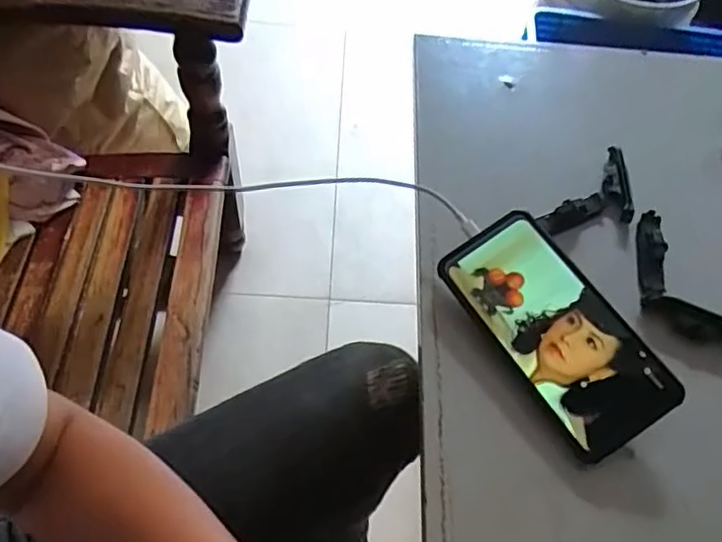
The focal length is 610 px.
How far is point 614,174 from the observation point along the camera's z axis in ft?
1.75

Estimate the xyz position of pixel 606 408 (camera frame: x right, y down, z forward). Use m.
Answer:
(0.159, 0.089, 0.398)

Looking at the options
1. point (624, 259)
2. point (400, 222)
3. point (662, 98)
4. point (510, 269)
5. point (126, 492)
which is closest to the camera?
point (126, 492)

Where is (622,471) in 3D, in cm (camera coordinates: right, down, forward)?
(16.9, 12.9, 39.5)

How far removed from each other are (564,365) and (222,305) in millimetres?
819

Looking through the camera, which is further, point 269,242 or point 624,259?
point 269,242

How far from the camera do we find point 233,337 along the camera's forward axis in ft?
3.77

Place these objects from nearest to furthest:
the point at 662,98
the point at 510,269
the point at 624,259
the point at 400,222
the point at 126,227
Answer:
the point at 510,269, the point at 624,259, the point at 662,98, the point at 126,227, the point at 400,222

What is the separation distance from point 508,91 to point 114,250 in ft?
1.73

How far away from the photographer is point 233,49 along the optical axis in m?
1.52

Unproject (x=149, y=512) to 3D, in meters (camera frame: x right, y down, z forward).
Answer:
(-0.109, 0.124, 0.316)

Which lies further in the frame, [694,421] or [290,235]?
[290,235]

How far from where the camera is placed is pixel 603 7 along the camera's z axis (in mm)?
1117

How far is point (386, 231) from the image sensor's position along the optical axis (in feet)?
3.89

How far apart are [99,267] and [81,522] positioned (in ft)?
1.62

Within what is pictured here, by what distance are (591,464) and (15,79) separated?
0.99 metres

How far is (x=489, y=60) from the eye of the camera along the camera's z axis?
2.066ft

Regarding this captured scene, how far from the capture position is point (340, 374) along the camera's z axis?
0.52 m

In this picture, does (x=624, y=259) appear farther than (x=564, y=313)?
Yes

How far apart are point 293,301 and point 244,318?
98 millimetres

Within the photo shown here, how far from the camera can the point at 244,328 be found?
1147 mm

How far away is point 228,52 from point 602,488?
4.621ft

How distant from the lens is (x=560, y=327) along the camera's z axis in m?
0.42
